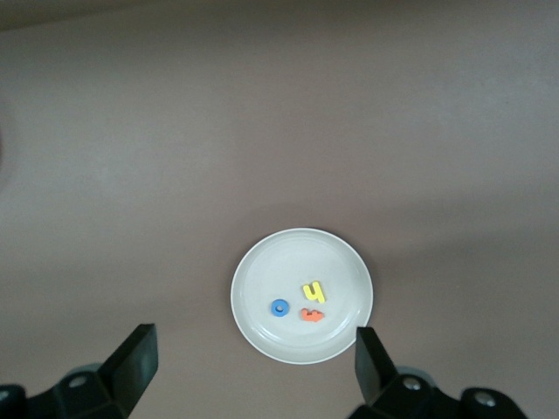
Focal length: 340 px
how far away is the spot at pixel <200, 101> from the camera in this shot The camera is 18 inches from the spot at pixel <200, 101>.
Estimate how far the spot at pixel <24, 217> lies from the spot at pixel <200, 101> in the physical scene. It's about 12 inches.
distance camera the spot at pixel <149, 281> That's 20 inches.
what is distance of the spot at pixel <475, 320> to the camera It's about 19 inches away.
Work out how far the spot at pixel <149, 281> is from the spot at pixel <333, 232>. Looks like 11 inches.
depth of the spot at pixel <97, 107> 19 inches or so.
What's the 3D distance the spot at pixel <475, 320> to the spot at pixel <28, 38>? Roughly 30 inches in a straight line.
